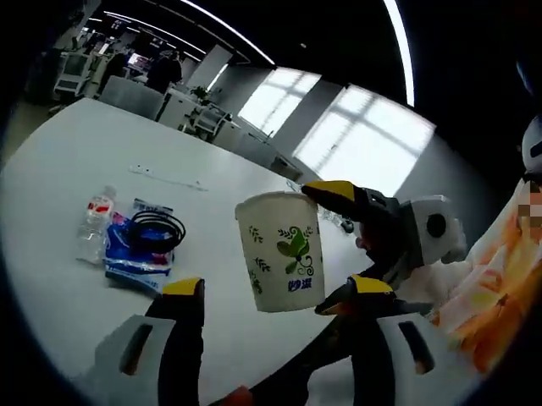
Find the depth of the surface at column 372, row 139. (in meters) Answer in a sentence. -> The estimated depth of the surface at column 372, row 139 from the camera is 2.26 m.
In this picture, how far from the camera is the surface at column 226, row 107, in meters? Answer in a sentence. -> The range from the camera to the surface at column 226, row 107 is 4.71 m.
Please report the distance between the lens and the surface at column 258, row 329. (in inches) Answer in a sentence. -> The z-distance from the camera to the surface at column 258, row 329 is 11 in.
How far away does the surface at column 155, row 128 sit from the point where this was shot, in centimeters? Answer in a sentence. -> Looking through the camera, the surface at column 155, row 128 is about 70 cm away.
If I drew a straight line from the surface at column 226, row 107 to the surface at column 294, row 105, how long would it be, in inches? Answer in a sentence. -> The surface at column 294, row 105 lies at a distance from the surface at column 226, row 107 of about 98 in.
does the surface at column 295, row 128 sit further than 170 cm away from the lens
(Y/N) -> Y.
